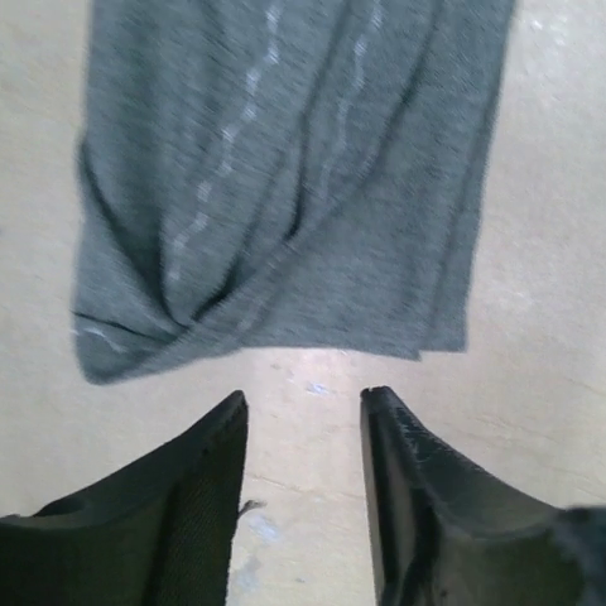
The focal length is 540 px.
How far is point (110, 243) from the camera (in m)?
0.21
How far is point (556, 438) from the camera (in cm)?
27.4
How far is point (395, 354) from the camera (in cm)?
24.8
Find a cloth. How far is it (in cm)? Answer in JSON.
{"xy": [283, 150], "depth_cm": 20.7}
